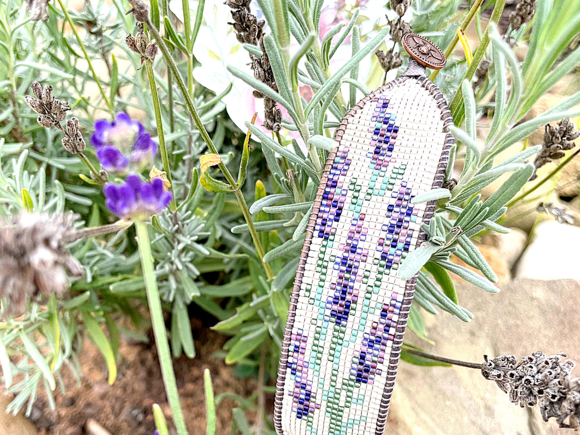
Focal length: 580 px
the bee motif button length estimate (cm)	1.5
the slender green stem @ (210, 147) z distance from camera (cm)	17.1
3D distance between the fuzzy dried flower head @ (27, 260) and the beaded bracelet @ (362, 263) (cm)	9.3
